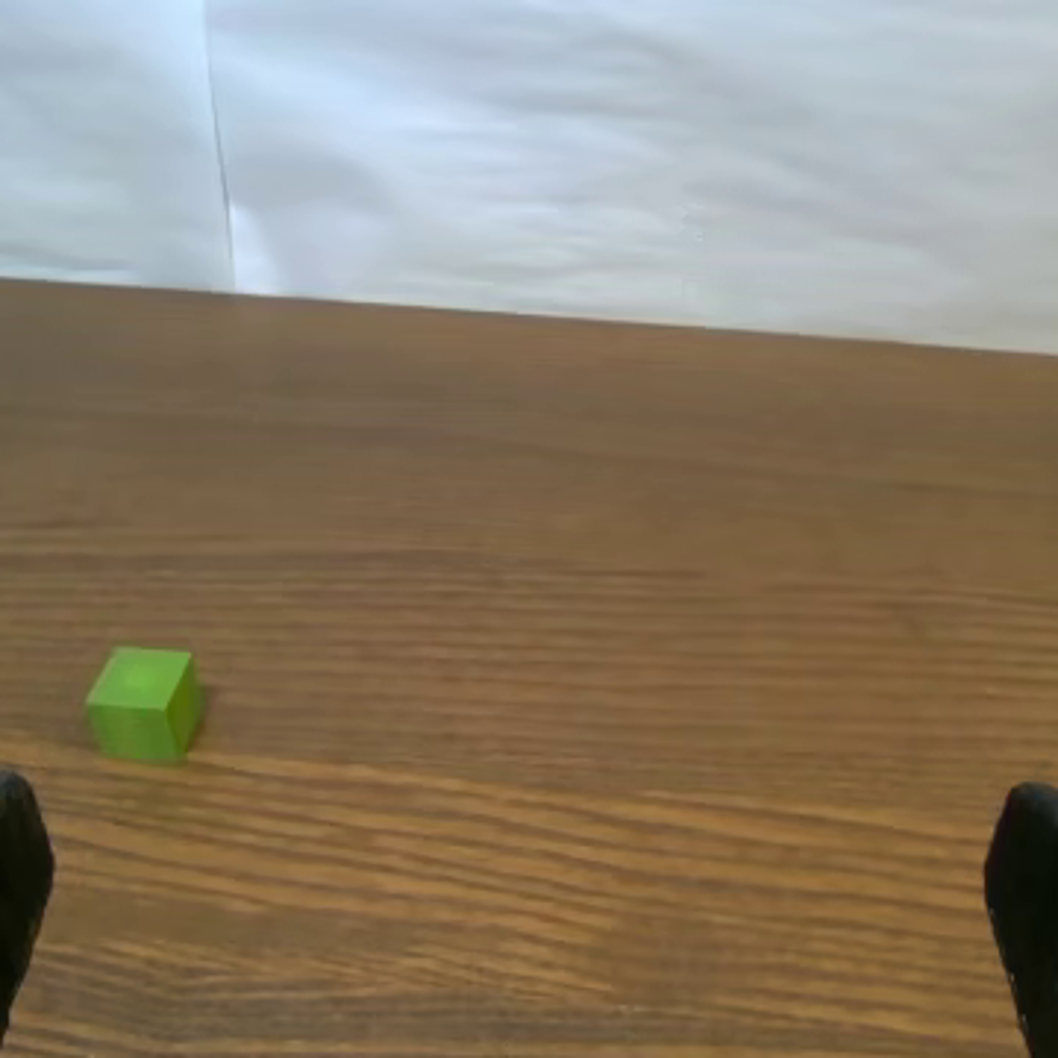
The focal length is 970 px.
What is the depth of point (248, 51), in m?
0.56
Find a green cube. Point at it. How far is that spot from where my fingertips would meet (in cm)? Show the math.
Where the fingertips would meet: pixel (515, 835), depth ~ 9.9 cm
Green cube: pixel (148, 695), depth ~ 31.3 cm
Ahead = object depth - fingertip depth = 31.3 - 9.9 = 21.4 cm
Right of the fingertips ~ -11.9 cm
Down from the fingertips ~ 2.0 cm
Straight-line distance = sqrt(ahead**2 + right**2 + down**2) = sqrt(21.4**2 + (-11.9)**2 + 2.0**2) = 24.6 cm
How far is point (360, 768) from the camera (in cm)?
32.3
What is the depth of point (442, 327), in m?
0.62
